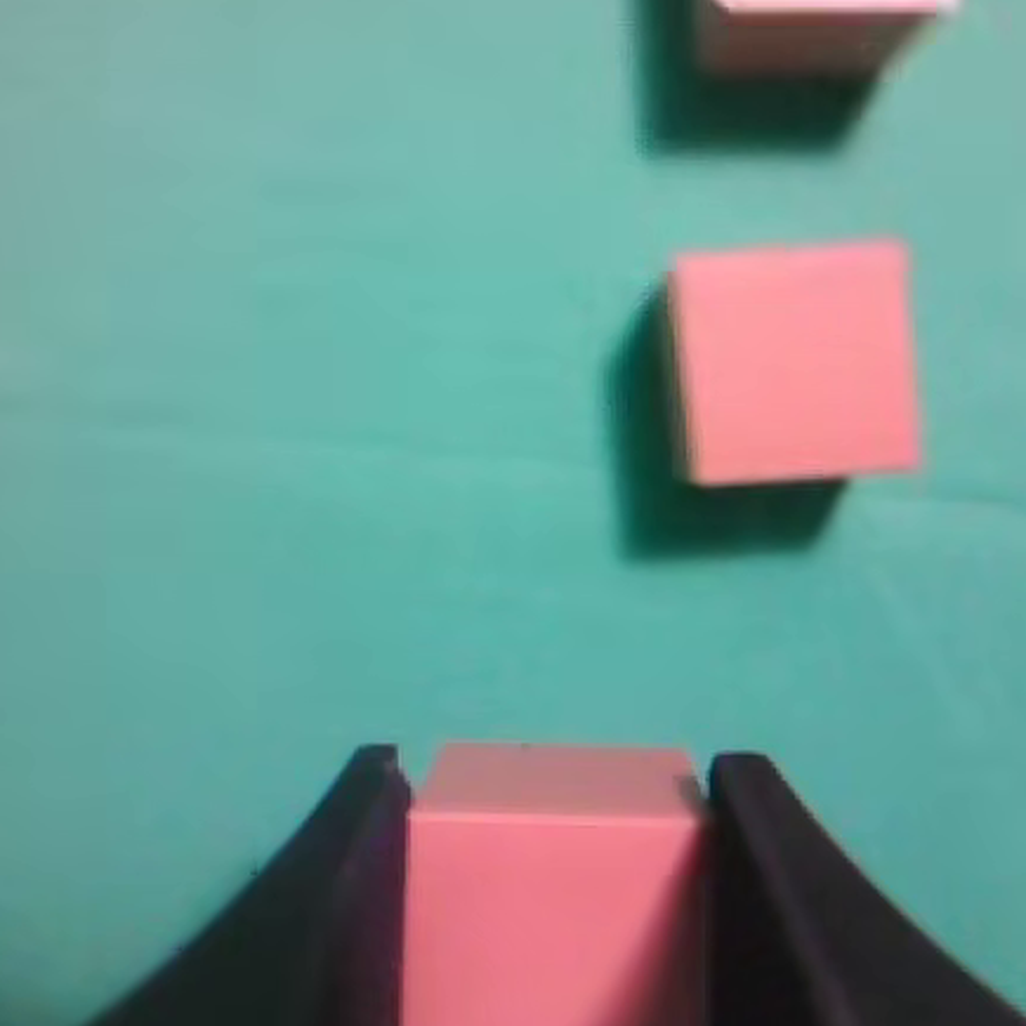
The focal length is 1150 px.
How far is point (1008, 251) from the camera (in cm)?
17.6
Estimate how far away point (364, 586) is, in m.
0.18
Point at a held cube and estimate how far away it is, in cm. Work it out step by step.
Location: (555, 913)
Edges: (404, 922), (706, 922)
Apparent size = 706 - 404 = 302 px
Actual size ≈ 2.8 cm
Depth = focal length · actual size / apparent size = 1150 · 2.8 / 302 = 10.7 cm
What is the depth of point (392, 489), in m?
0.18
